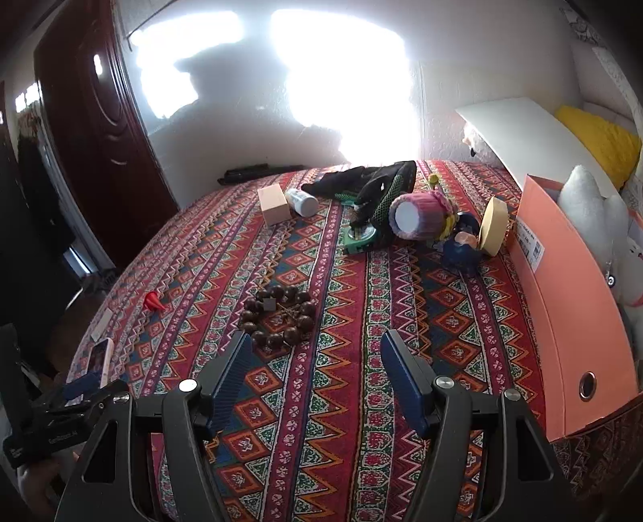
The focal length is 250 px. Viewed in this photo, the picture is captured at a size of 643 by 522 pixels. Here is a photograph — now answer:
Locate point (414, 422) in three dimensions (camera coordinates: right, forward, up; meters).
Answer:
(0.034, 0.069, -0.052)

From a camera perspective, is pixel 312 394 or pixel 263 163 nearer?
pixel 312 394

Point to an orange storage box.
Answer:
[571, 297]

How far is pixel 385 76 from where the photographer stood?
1.757 ft

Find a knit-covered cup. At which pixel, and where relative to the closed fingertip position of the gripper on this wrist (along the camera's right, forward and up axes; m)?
(418, 215), offset (0.135, 0.171, 0.112)

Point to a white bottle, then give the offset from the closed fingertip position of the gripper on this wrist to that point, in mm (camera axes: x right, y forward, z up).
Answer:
(302, 202), offset (-26, 334, 173)

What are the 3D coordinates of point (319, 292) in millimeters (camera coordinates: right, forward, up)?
(6, 333, -26)

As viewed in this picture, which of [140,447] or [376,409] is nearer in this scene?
[140,447]

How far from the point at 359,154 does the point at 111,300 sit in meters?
0.832

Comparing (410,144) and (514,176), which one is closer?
(514,176)

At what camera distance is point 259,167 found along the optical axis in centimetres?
79.3

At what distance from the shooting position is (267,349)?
0.282 meters

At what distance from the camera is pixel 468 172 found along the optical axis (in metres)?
0.528

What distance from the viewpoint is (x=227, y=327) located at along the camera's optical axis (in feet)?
1.034

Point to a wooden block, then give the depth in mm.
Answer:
(274,206), 469 mm

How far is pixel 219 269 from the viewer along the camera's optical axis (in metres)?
0.420

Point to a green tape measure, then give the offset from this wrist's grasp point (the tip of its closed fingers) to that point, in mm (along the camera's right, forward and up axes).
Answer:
[360, 239], offset (67, 239, 87)

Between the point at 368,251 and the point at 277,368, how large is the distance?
0.714ft

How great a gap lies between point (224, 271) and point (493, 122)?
0.772 metres

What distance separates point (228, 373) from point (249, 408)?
0.183m

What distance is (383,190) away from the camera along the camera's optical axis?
0.376m

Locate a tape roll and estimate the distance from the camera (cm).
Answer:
[493, 227], 27.3 cm

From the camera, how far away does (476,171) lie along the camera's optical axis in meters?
0.527
